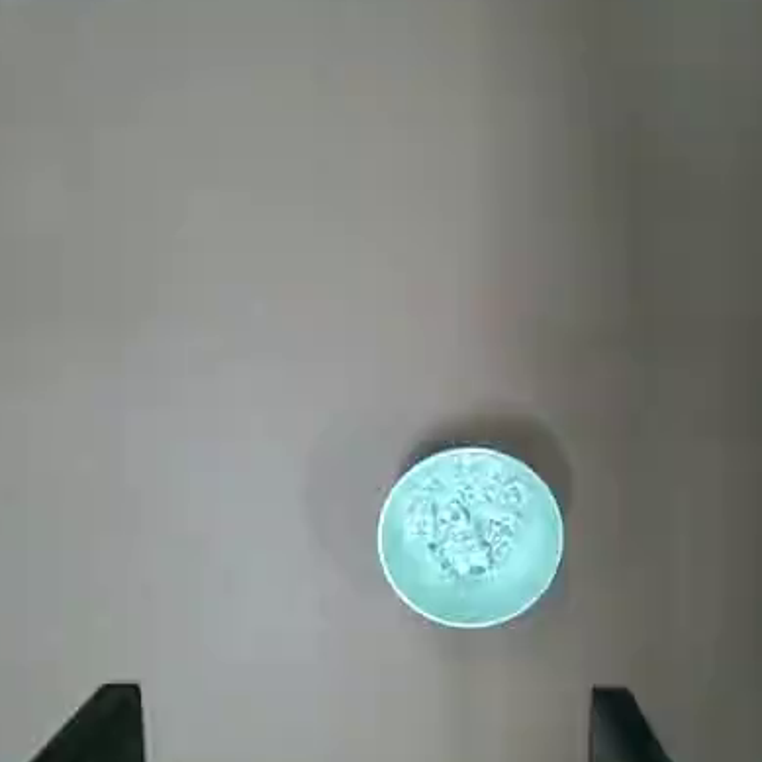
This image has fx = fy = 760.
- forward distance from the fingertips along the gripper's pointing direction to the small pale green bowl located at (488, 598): 42cm
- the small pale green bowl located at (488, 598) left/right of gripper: Right
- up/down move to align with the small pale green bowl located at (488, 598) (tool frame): Down: 12cm
